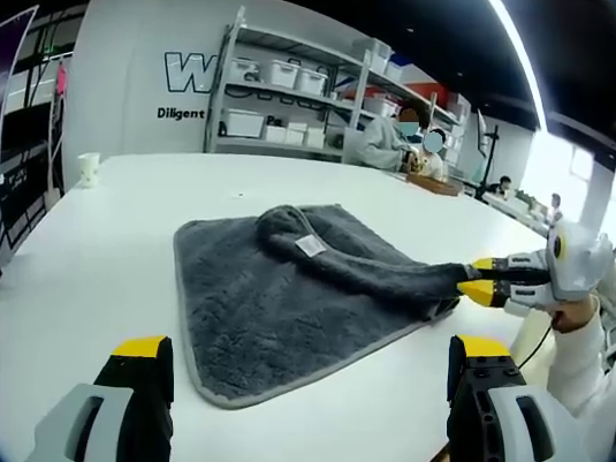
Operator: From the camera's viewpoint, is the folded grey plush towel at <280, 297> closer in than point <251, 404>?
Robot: no
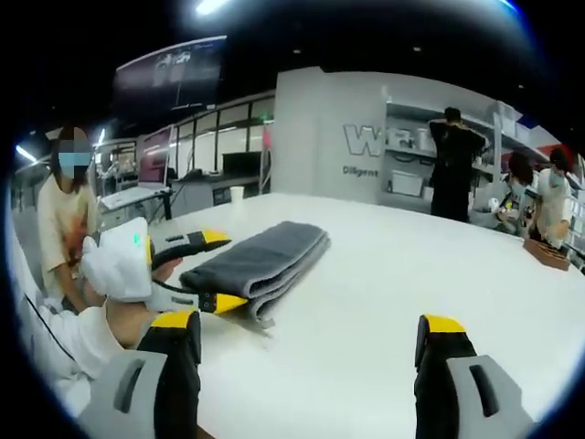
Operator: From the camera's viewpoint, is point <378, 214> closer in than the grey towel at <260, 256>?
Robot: no
